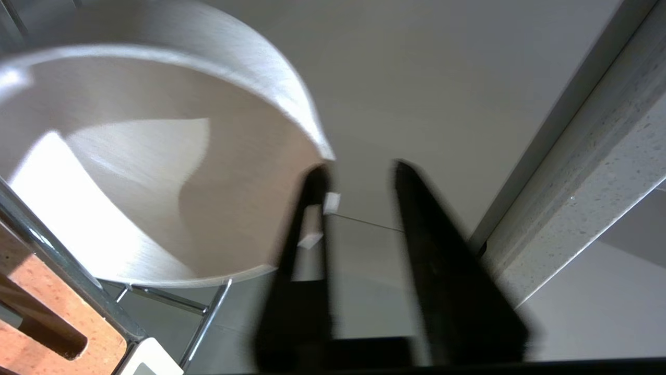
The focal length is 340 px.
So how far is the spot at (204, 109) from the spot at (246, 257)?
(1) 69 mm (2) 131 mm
1
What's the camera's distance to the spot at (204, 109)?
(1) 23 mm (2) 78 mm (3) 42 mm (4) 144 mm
4
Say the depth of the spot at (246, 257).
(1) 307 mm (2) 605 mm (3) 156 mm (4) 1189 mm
3
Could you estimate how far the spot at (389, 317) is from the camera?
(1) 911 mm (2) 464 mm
2
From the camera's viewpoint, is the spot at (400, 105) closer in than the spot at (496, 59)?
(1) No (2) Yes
1
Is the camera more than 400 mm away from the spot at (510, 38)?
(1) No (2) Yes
1
